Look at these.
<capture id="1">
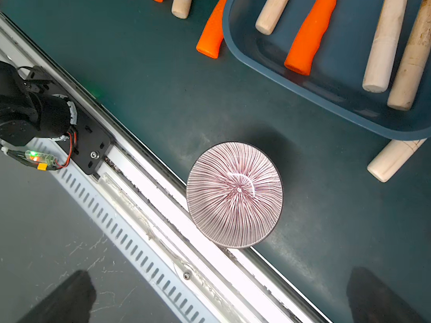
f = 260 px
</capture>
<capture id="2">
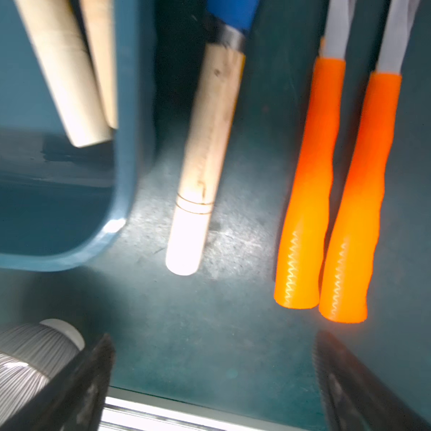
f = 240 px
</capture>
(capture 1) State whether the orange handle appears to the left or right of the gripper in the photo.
right

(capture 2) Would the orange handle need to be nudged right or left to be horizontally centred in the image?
left

